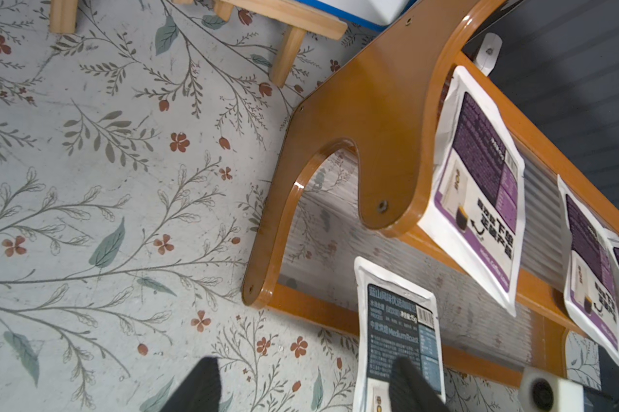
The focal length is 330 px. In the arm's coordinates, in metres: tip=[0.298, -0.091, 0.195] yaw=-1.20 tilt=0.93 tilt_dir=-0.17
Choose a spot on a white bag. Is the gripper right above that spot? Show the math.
White bag: at (473, 217)
Spot straight below the gripper: (161, 326)
Offset right in the image: about 0.124 m
Offset up in the image: about 0.059 m
Image right, in the arm's axes = (cos(yaw), sin(yaw)) = (cos(-1.20), sin(-1.20)) = (0.362, -0.932)
Image up, in the arm's axes = (-sin(yaw), cos(yaw)) = (0.932, 0.362)
Move = offset right * image right + offset up * image up = 0.124 * (0.362, -0.932) + 0.059 * (0.932, 0.362) = (0.100, -0.094) m
New position = tip + move = (0.298, -0.091) + (0.100, -0.094) = (0.398, -0.185) m
Length of the move = sqrt(0.100^2 + (-0.094)^2) = 0.137 m
Lined up (within 0.02 m)? 0.137 >= 0.02, so no
